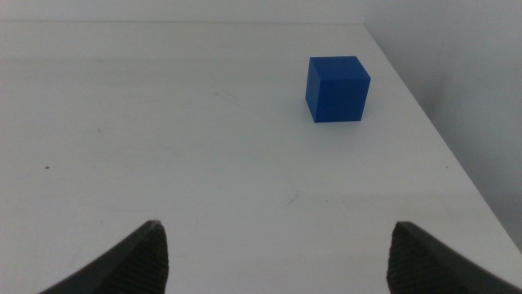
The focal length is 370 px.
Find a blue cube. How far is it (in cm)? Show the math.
Location: (338, 84)
Edge pixels: (338, 56), (338, 121)
Apparent span = 121 − 56 = 65 px
Real span ≈ 6.7 cm
Distance from the camera = focal length × real span ÷ apparent span = 370 × 6.7 ÷ 65 = 38.1 cm
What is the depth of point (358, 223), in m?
0.283
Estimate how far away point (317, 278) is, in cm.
24.6
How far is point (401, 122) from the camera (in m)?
0.392
